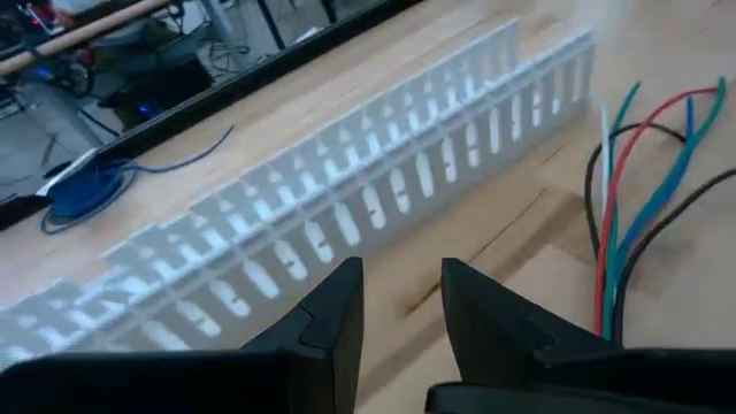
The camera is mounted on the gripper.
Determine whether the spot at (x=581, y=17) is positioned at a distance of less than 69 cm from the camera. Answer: Yes.
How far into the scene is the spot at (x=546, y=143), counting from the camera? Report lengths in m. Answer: ~0.203 m.
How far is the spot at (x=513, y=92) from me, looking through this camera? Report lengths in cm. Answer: ~17.5 cm.
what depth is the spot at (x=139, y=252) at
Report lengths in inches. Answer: ~6.9 in.
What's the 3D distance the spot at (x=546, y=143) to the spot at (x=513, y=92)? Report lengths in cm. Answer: ~4.5 cm.
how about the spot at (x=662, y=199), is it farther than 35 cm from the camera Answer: No.
